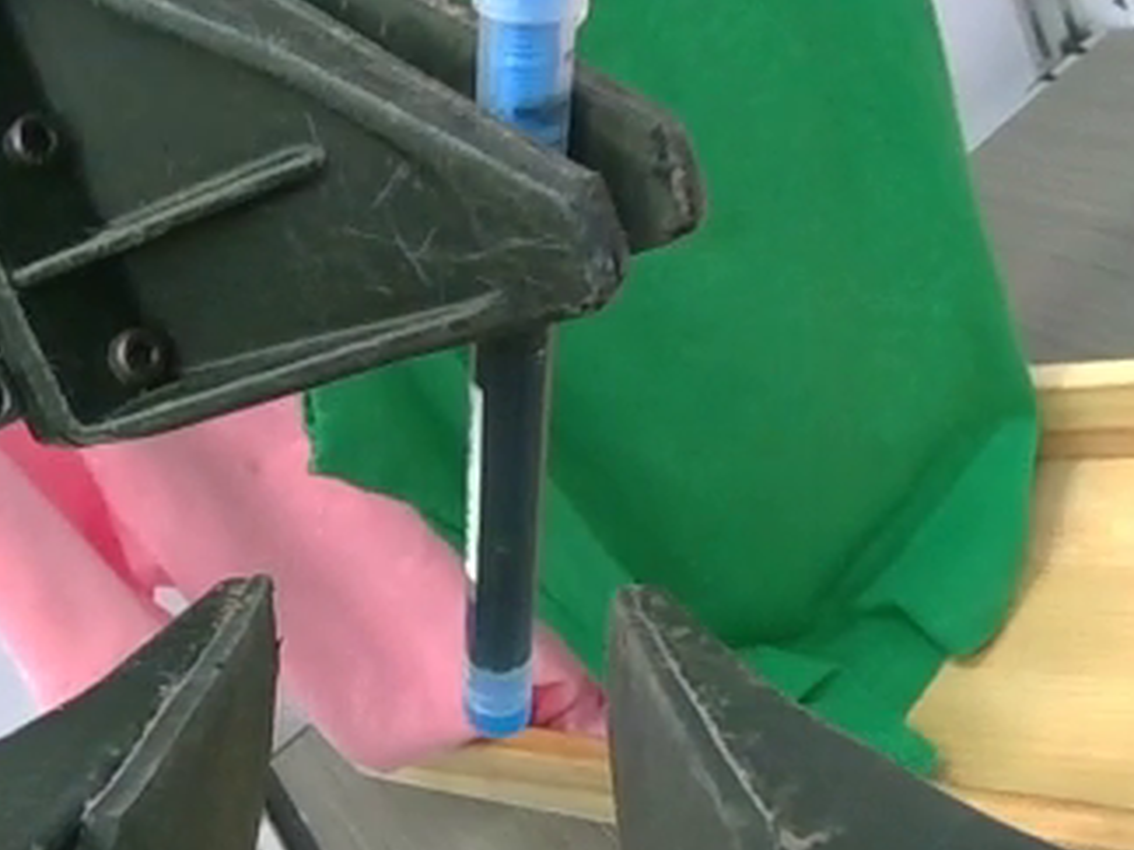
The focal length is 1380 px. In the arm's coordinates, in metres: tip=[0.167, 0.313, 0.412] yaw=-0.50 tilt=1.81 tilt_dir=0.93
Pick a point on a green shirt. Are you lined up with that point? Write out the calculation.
Green shirt: pixel (799, 411)
Where the gripper would land if lowered vertically: below the picture
Offset right in the picture ≈ 0.020 m
Offset up in the picture ≈ 0.335 m
Picture right, in the arm's axes = (cos(yaw), sin(yaw)) = (cos(-0.50), sin(-0.50)) = (0.878, -0.479)
Picture up, in the arm's axes = (-sin(yaw), cos(yaw)) = (0.479, 0.878)
Move = offset right * picture right + offset up * picture up = 0.020 * (0.878, -0.479) + 0.335 * (0.479, 0.878) = (0.178, 0.285) m
New position = tip + move = (0.167, 0.313) + (0.178, 0.285) = (0.345, 0.598) m
Length of the move = sqrt(0.178^2 + 0.285^2) = 0.336 m
Lined up (within 0.02 m)? 0.336 >= 0.02, so no
